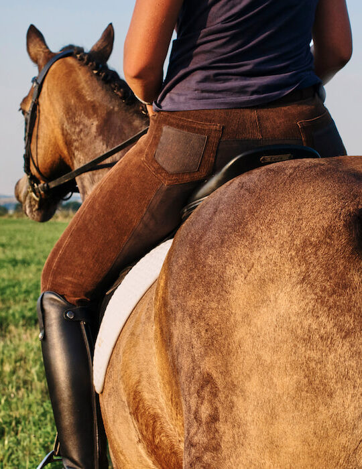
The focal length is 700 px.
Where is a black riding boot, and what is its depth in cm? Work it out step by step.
Location: (72, 381)
Edges: (55, 293), (86, 468)
Apparent size = √((86 − 55)² + (468 − 293)²) = 178 px
True size ≈ 41.4 cm
Depth = focal length × true size / apparent size = 700 × 41.4 / 178 = 162.8 cm
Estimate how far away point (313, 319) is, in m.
1.105
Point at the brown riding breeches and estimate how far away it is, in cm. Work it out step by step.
Location: (167, 186)
Edges: (41, 280), (318, 98)
Apparent size = √((318 − 41)² + (280 − 98)²) = 331 px
True size ≈ 69.6 cm
Depth = focal length × true size / apparent size = 700 × 69.6 / 331 = 147.2 cm
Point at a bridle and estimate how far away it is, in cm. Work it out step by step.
Location: (29, 159)
Edges: (45, 65), (66, 193)
Apparent size = √((66 − 45)² + (193 − 65)²) = 130 px
True size ≈ 41.3 cm
Depth = focal length × true size / apparent size = 700 × 41.3 / 130 = 222.4 cm
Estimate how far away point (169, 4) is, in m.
1.387
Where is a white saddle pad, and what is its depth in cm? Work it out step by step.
Location: (125, 307)
Edges: (94, 386), (169, 239)
Apparent size = √((169 − 94)² + (386 − 239)²) = 165 px
True size ≈ 35.1 cm
Depth = focal length × true size / apparent size = 700 × 35.1 / 165 = 148.9 cm
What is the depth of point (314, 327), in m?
1.103
